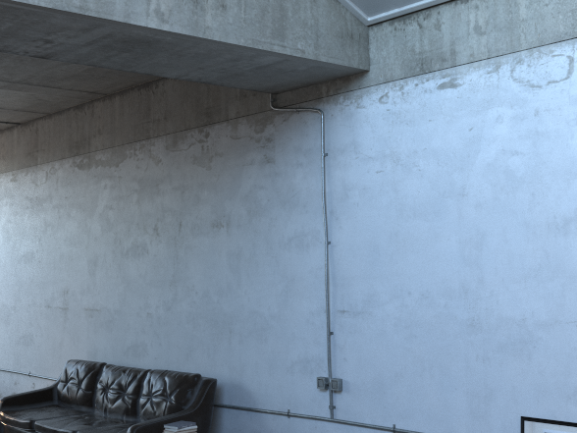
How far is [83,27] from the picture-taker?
522cm

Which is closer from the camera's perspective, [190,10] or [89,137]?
[190,10]

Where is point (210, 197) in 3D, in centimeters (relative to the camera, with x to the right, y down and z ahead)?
(-72, -17, 805)

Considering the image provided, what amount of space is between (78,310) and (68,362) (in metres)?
0.68

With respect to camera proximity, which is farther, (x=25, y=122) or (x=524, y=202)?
(x=25, y=122)

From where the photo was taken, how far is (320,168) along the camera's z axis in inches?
275

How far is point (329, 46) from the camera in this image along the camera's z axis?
6.31m

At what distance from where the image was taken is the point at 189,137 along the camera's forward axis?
8.33m

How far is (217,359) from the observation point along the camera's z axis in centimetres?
791

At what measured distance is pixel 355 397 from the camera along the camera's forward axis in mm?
6639

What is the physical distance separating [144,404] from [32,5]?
4332mm

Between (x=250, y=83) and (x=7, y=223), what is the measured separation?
5.61 m

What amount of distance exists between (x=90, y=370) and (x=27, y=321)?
222cm

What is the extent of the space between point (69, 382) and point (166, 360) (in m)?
1.30

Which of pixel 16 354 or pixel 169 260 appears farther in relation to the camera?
pixel 16 354

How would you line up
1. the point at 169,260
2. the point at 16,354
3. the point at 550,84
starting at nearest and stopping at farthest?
the point at 550,84 → the point at 169,260 → the point at 16,354

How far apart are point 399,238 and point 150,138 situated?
347 centimetres

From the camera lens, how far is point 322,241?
6.94m

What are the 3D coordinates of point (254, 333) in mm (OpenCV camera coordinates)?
(-291, 995, 7534)

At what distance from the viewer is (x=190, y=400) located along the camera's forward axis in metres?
7.63

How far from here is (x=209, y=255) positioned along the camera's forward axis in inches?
316

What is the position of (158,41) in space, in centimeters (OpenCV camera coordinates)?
(-85, -114, 560)

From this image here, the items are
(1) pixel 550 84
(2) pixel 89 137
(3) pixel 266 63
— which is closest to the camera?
(1) pixel 550 84
